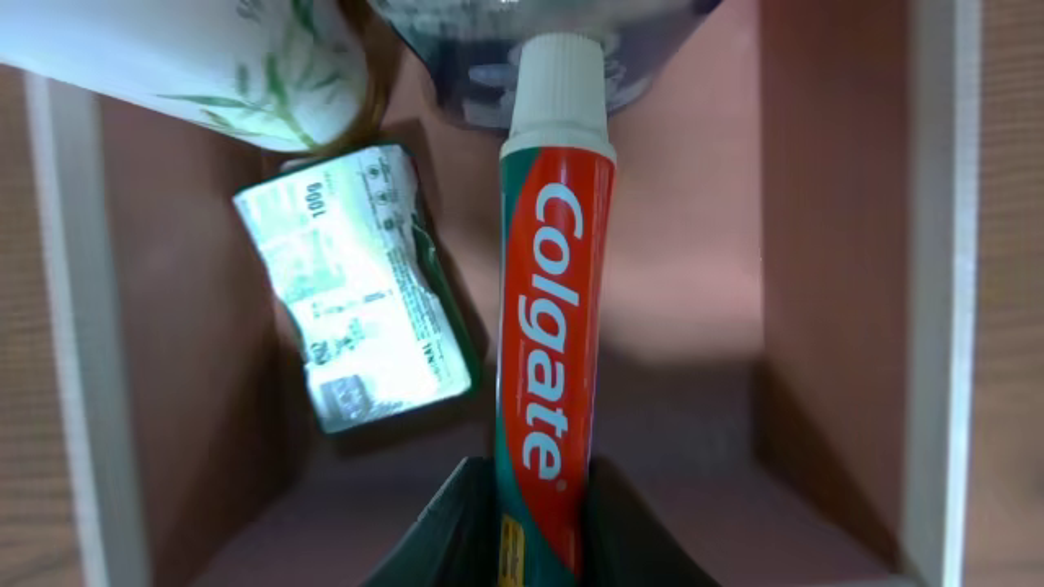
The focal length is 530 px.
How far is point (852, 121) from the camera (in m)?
0.14
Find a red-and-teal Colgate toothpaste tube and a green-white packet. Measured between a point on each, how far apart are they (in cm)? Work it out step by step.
Red-and-teal Colgate toothpaste tube: at (557, 154), depth ≈ 7.5 cm
Green-white packet: at (331, 217), depth ≈ 16.7 cm
Offset across the image ≈ 6.6 cm
Depth offset = 16.7 - 7.5 = 9.2 cm
Straight-line distance = √(offset across the image² + depth offset²) = √(6.6² + 9.2²) = 11.3 cm
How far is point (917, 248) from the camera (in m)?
0.12
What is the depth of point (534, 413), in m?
0.07
